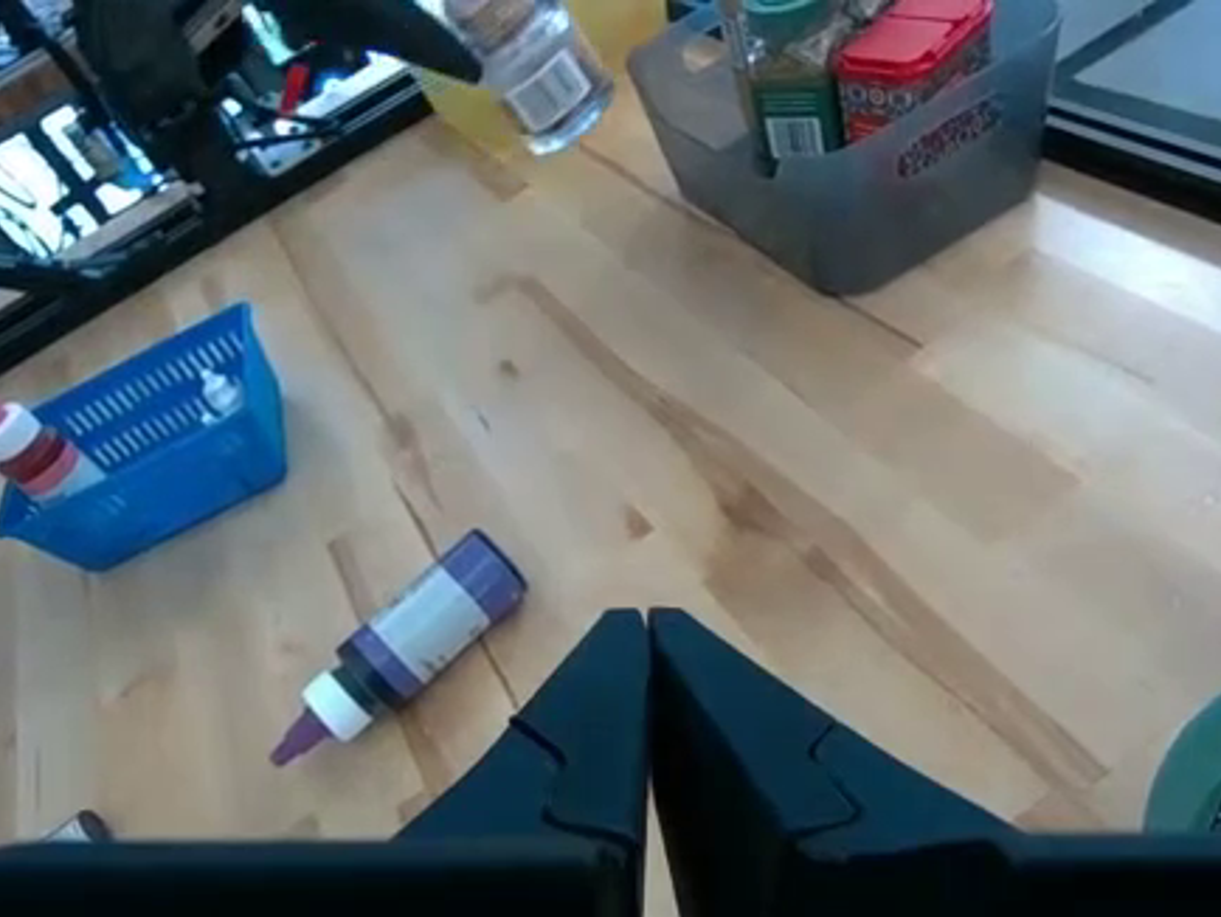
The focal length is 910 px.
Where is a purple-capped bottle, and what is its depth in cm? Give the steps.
Pixel: (462, 594)
Edge pixels: (273, 760), (507, 557)
Size in pixels = √((507 − 273)² + (760 − 557)²) = 310 px
True size ≈ 12.1 cm
Distance from the camera = focal length × true size ÷ size in pixels = 910 × 12.1 ÷ 310 = 35.5 cm
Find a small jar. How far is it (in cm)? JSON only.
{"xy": [544, 74], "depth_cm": 32.1}
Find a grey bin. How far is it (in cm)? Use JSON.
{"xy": [851, 215], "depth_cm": 39.7}
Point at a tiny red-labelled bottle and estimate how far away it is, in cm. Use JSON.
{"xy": [37, 459], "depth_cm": 45.3}
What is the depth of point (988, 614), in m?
0.311
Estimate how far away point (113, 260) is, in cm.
73.8
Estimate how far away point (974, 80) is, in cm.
37.4
